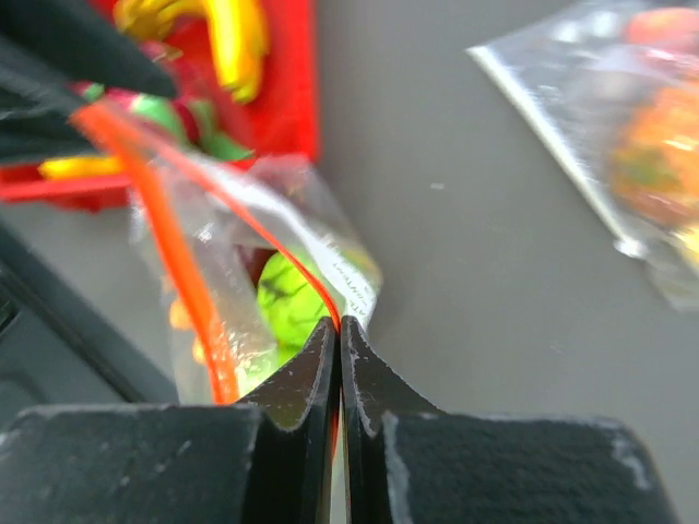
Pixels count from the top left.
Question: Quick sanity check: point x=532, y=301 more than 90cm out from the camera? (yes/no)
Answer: no

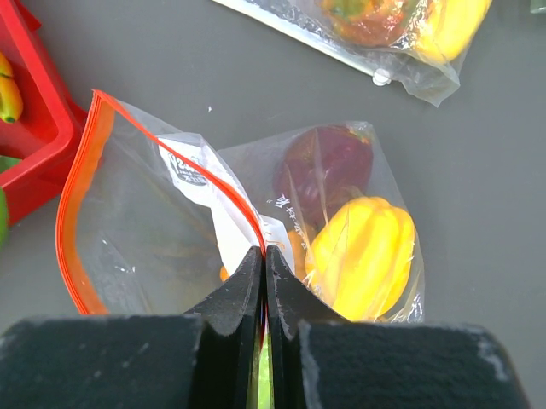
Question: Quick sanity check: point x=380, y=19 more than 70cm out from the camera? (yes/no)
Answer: no

